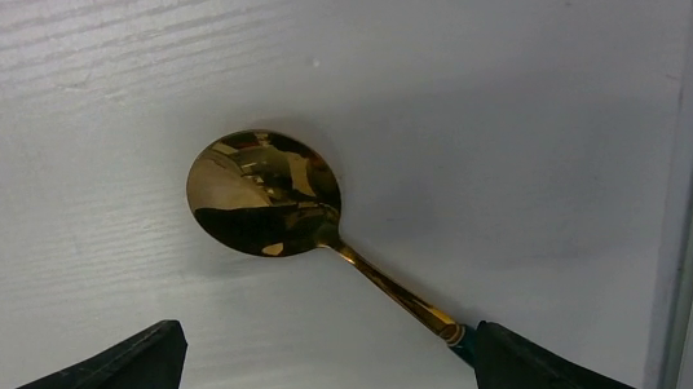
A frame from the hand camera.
<question>Should you shift left or right to be lined up with the spoon seen at [261, 193]?</question>
<answer>left</answer>
<question>What's the remaining forward stroke to the spoon seen at [261, 193]? (in inches)</question>
<answer>1 in</answer>
